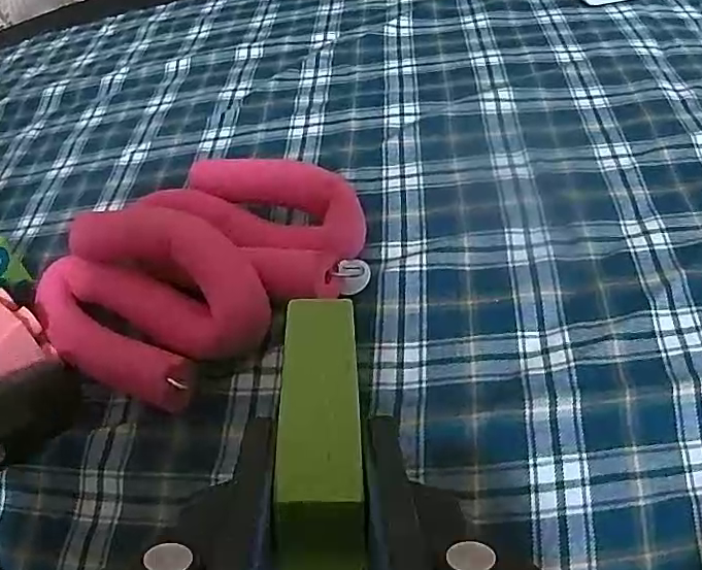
**How far from the spot at pixel (71, 512) is the spot at pixel (90, 190)?
1. 5.7 inches
2. 21.6 inches
3. 11.1 inches
4. 42.1 inches**
1.

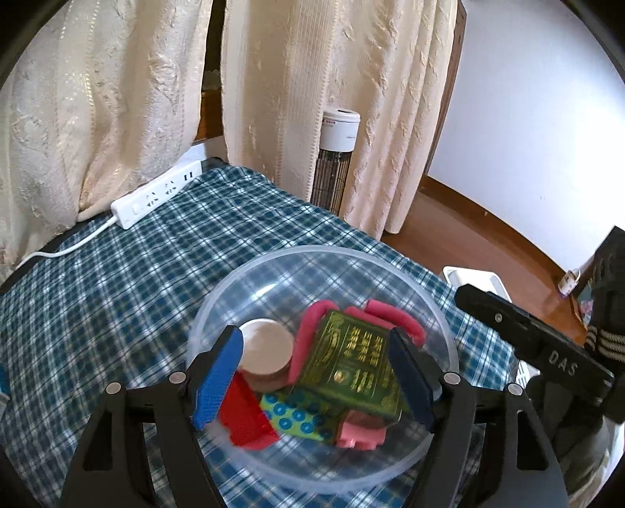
**How far from the spot at pixel (306, 185) is the spot at pixel (220, 277)?
1. 28.9 inches
2. 14.5 inches
3. 114.8 inches
4. 57.6 inches**
2.

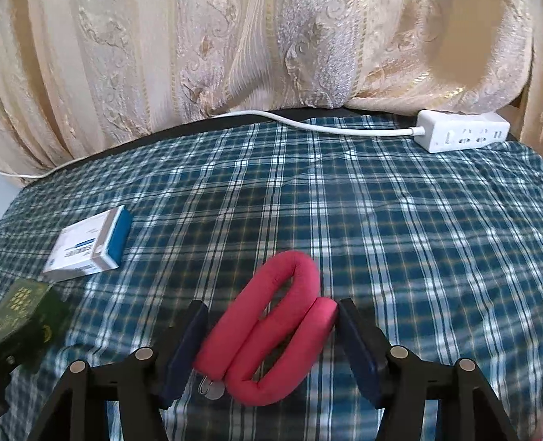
**How far from the spot at pixel (128, 62) is the spot at pixel (117, 346)?
1. 15.1 inches
2. 21.6 inches**
1.

